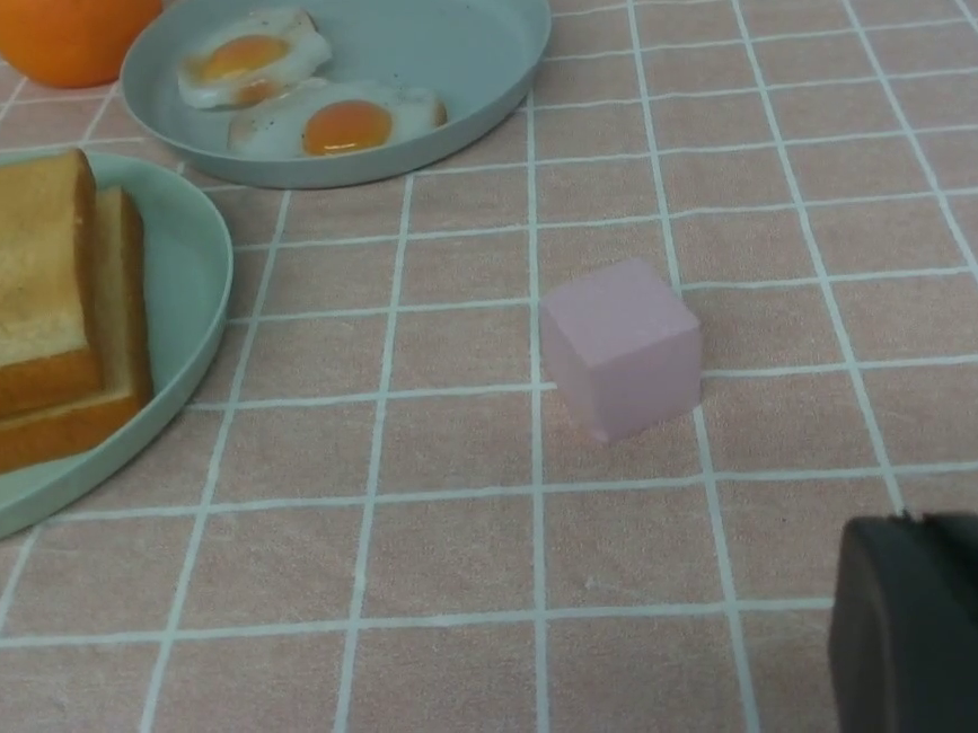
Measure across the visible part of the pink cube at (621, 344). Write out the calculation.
Actual span ~ 4.7 cm
Edges: (593, 272), (654, 425)
Span in pixels = sqrt((654 - 593)**2 + (425 - 272)**2) = 165 px
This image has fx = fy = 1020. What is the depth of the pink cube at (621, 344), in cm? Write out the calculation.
Distance = focal length * actual span / span in pixels = 1020 * 4.7 / 165 = 29.1 cm
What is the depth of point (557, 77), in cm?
44.5
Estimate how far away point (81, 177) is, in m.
0.349
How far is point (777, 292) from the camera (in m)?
0.335
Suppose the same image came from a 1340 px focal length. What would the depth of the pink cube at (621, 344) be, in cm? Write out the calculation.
Distance = focal length * actual span / span in pixels = 1340 * 4.7 / 165 = 38.2 cm
